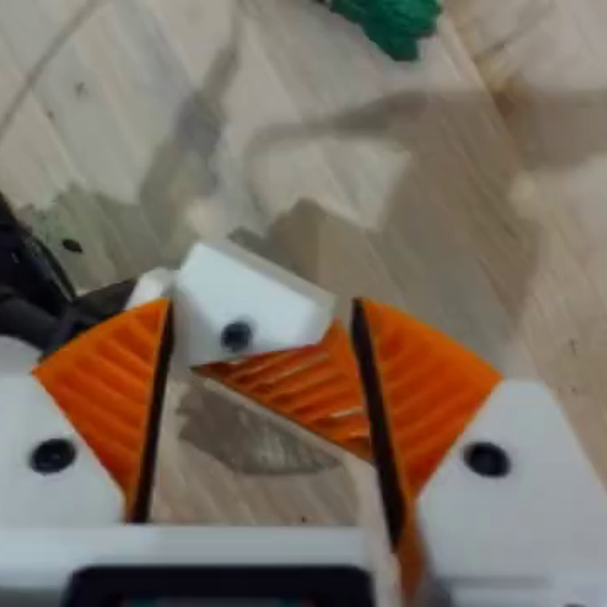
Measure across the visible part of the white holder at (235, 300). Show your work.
True span ≈ 3.3 cm
Opposite edges: (245, 249), (262, 351)
Span in the image = √((262 − 245)² + (351 − 249)²) = 103 px
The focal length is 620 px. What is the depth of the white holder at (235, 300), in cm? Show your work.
Distance = focal length × true span ÷ span in the image = 620 × 3.3 ÷ 103 = 19.9 cm
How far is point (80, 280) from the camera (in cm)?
40.8
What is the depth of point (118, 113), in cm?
37.5
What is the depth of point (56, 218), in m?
0.401
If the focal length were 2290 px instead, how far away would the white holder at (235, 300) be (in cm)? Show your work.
Distance = focal length × true span ÷ span in the image = 2290 × 3.3 ÷ 103 = 73.4 cm
